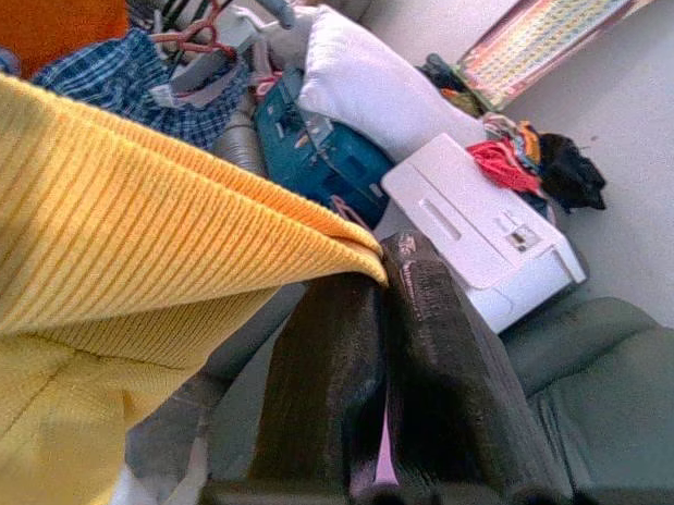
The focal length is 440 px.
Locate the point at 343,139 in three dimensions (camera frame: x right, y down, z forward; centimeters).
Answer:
(1.7, -28.5, 110.6)

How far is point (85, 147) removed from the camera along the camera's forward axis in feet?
0.181

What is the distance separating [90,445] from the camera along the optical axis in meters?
0.109

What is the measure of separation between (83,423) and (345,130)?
42.30 inches

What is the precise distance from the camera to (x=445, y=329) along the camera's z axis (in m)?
0.063

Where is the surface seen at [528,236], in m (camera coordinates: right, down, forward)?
(0.379, -0.031, 0.865)

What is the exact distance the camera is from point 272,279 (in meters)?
0.068

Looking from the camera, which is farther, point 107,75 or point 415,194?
point 415,194

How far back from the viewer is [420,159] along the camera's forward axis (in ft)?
3.434

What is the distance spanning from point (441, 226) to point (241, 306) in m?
0.876

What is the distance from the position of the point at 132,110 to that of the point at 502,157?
32.34 inches

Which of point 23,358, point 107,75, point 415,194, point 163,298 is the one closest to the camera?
point 163,298

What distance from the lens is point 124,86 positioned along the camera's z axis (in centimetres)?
45.9

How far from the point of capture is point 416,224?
0.961m

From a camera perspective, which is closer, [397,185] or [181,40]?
[181,40]

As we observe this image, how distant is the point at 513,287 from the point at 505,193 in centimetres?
20.5

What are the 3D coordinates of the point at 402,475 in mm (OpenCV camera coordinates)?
(10, 33, 66)

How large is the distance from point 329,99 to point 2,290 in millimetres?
1067

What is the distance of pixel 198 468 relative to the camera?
0.951 m

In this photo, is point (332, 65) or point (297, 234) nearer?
point (297, 234)

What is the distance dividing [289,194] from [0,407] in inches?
3.31

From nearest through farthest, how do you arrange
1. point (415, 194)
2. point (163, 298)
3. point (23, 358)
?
point (163, 298) → point (23, 358) → point (415, 194)

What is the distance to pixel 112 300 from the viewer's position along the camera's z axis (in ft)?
0.203
